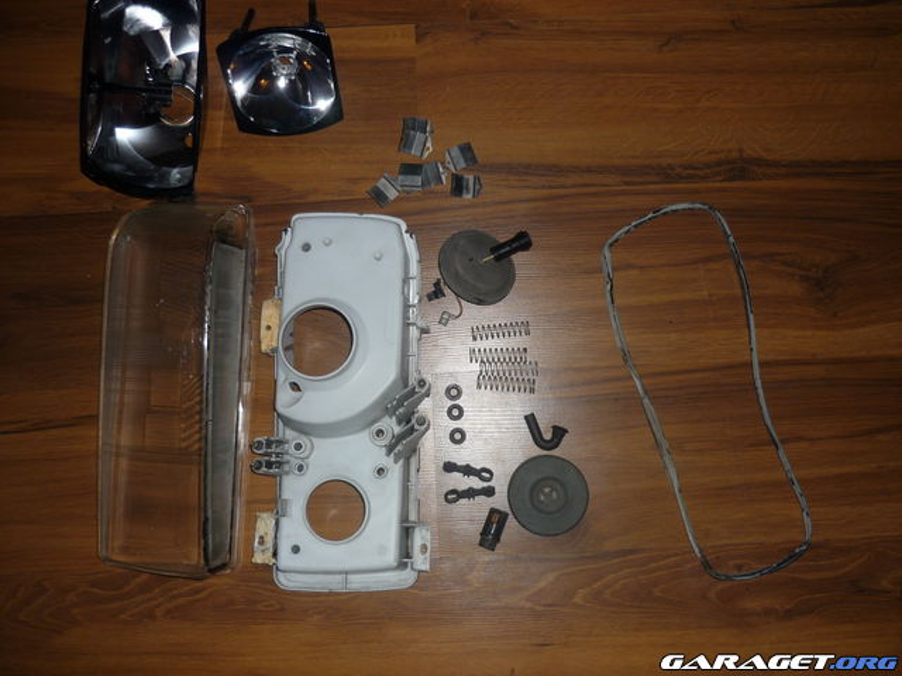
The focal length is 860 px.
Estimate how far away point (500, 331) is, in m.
0.940
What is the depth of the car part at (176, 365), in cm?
90.5
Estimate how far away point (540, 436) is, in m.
0.905
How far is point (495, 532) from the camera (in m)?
0.924
